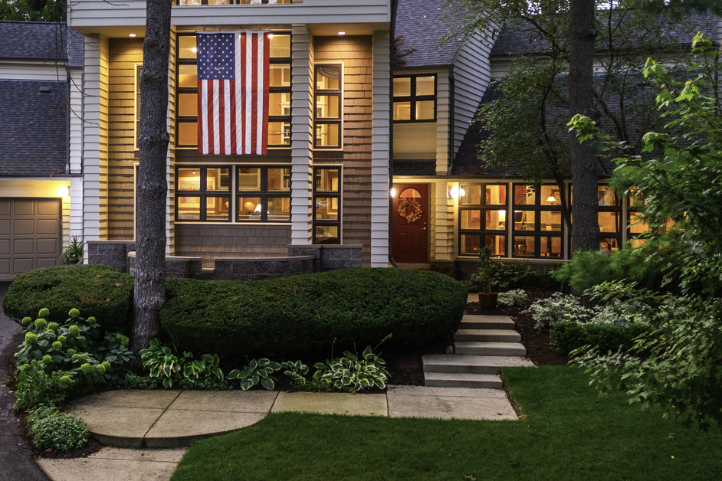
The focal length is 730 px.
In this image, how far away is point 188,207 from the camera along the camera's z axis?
47.0 ft

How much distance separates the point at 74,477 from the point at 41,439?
935mm

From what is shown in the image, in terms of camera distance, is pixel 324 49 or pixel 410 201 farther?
pixel 410 201

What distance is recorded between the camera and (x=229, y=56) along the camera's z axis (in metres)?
12.6

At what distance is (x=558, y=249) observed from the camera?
17.8m

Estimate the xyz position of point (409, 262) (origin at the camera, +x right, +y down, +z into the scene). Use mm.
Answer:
(1160, 521, 18528)

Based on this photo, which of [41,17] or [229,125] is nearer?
[229,125]

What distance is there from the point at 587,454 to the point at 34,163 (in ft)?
43.4

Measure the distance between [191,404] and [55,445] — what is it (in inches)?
72.4

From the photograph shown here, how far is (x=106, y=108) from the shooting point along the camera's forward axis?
13.9 metres

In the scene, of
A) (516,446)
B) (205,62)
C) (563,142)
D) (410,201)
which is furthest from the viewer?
(410,201)

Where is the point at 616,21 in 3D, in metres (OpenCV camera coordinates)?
(5.21, -4.56, 15.56)

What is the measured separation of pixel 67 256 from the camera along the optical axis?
48.4 ft

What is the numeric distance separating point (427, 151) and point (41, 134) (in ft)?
30.6

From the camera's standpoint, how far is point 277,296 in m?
10.4

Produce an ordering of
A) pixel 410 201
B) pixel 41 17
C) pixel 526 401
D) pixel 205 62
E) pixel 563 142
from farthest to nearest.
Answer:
pixel 41 17 → pixel 410 201 → pixel 563 142 → pixel 205 62 → pixel 526 401

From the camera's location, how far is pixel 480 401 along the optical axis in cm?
962

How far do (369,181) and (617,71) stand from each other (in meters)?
5.49

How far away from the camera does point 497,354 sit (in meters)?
11.5

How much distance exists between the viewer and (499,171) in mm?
16926

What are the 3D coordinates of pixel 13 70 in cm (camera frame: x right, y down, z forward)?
(-897, -440, 1758)

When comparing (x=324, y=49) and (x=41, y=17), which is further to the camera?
(x=41, y=17)

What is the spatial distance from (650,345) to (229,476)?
3930 mm
